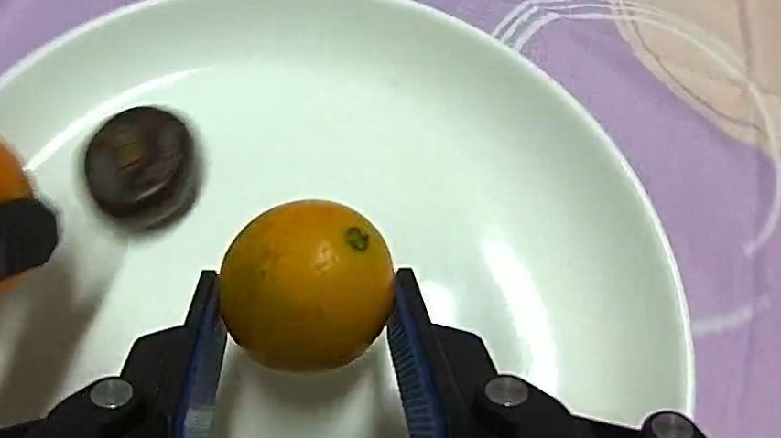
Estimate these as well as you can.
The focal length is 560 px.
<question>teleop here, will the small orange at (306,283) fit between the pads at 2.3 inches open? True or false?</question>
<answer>true</answer>
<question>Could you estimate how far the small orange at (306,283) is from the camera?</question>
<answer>approximately 4.0 inches</answer>
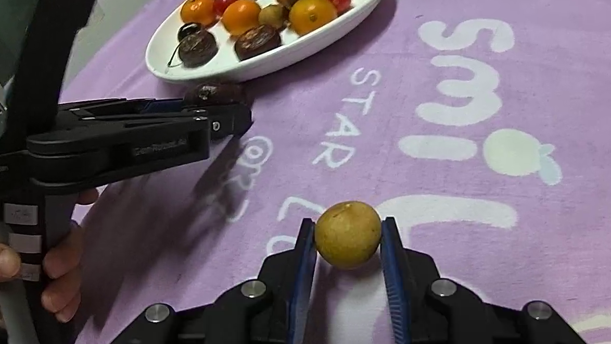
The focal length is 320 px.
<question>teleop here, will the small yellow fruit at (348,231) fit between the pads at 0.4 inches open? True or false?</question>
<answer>false</answer>
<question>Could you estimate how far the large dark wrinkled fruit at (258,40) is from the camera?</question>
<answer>approximately 8.9 inches</answer>
